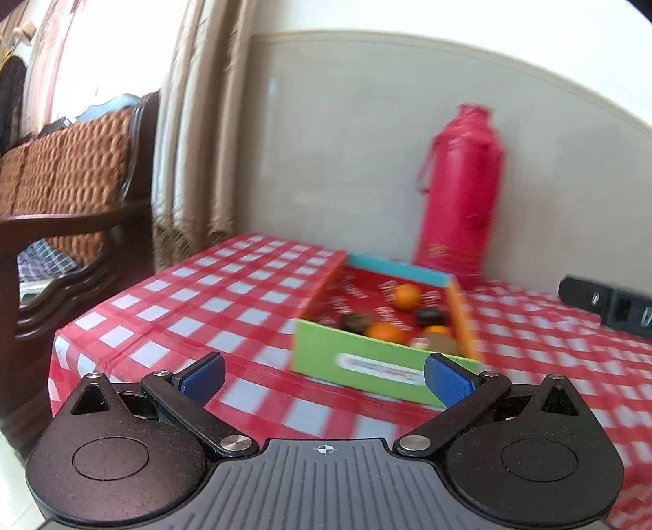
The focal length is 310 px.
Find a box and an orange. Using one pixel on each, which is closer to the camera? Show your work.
Box: at (329, 354), depth ≈ 25.7 cm
Orange: at (406, 295), depth ≈ 41.9 cm
Comparison: 25.7 < 41.9
Closer to the camera: box
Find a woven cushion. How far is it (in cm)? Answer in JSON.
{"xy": [89, 177], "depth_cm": 66.0}
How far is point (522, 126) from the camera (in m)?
0.527
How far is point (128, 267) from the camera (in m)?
0.686
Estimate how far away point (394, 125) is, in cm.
61.1
